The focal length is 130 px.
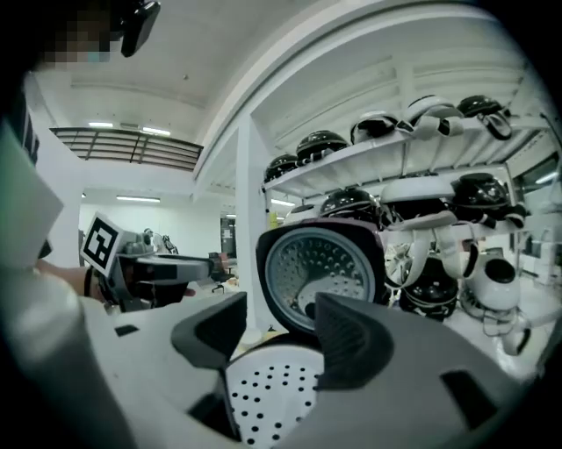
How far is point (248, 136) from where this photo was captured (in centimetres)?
102.6

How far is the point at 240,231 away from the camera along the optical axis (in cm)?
104.0

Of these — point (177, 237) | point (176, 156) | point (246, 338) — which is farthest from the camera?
point (177, 237)

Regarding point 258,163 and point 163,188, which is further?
point 163,188

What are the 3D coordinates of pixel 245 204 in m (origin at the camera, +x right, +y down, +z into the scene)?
(-0.276, -0.164, 0.994)

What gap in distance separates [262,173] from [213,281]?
3776mm

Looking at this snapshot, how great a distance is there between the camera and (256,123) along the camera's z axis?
1.087 meters

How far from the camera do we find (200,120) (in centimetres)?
342.1

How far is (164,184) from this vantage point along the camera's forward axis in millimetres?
2694

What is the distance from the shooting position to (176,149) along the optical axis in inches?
100.43

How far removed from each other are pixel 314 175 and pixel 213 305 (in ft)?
2.861

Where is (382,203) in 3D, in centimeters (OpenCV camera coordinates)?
(49.1, -11.2, 54.9)

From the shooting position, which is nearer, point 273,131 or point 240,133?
point 240,133

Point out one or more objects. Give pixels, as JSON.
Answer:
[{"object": "lid", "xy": [320, 267]}]

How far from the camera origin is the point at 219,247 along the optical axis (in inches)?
165.31

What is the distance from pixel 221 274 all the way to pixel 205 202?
240.8cm

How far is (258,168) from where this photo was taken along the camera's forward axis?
105.3cm

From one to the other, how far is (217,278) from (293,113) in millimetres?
3903
